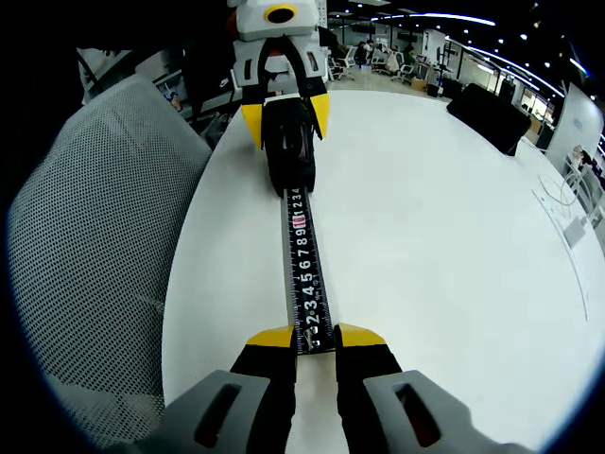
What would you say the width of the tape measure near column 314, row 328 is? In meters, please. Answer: 0.022
